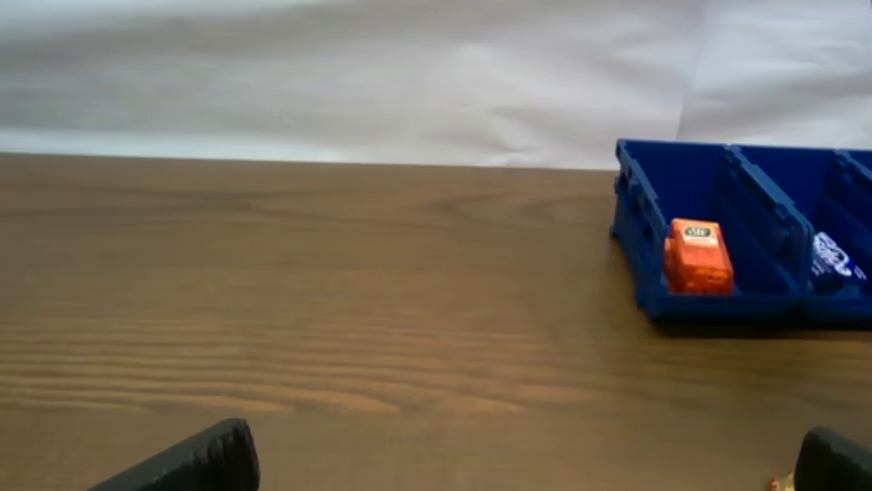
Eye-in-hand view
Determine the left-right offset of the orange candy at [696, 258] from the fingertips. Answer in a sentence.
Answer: To line the gripper up with the orange candy at [696, 258], it needs to move 11 cm right.
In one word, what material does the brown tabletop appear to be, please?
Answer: Wood
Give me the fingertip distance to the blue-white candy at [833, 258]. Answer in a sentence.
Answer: The distance from the fingertips to the blue-white candy at [833, 258] is 41 cm.
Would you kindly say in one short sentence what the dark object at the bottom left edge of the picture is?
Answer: It is one of the gripper's black fingers.
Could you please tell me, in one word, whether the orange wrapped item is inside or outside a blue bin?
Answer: Inside
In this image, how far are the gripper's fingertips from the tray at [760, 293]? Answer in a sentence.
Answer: The distance separating the tray at [760, 293] from the fingertips is 36 cm.
